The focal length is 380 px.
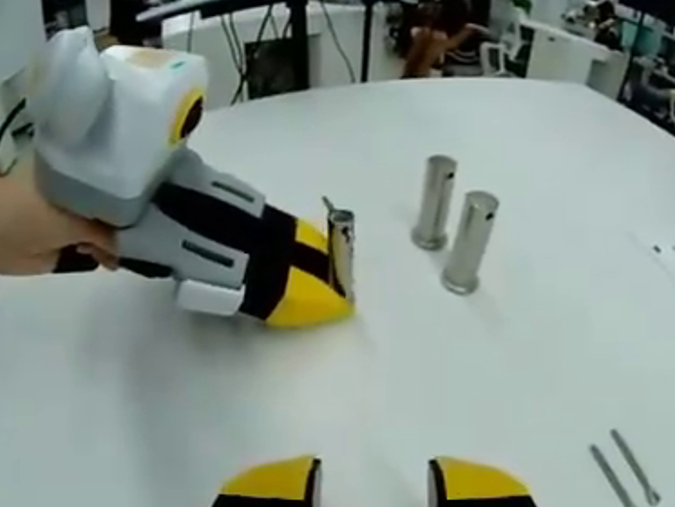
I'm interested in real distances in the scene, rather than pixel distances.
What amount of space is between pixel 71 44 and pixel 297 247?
0.155m

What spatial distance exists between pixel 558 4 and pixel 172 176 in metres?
6.042

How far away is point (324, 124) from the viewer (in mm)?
444

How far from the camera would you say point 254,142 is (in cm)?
40.7

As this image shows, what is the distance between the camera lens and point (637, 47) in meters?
2.436

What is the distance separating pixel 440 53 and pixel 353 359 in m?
2.322

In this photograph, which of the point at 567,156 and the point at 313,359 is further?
the point at 567,156

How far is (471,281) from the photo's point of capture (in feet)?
0.755

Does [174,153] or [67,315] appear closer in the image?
[174,153]

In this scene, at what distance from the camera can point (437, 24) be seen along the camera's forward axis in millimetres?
1946

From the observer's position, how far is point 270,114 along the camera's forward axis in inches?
18.47

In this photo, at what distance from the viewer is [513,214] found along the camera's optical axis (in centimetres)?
30.5

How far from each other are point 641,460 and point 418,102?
1.652ft

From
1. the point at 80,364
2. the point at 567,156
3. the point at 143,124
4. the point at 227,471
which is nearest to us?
the point at 143,124

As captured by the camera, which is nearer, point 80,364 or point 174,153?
point 174,153

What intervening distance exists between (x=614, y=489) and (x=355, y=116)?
458 millimetres

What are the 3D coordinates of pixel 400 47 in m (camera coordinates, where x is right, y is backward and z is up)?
(0.393, -2.226, 1.349)

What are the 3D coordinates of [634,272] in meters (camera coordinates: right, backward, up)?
(0.248, -0.252, -0.010)

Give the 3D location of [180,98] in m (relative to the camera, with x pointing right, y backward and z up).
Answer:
(-0.063, -0.137, 0.063)

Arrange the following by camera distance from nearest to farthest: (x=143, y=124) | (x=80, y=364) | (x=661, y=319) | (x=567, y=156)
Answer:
(x=143, y=124)
(x=80, y=364)
(x=661, y=319)
(x=567, y=156)

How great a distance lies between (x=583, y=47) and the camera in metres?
2.540

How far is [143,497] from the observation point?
0.447 ft

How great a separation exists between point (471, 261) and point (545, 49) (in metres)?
3.564
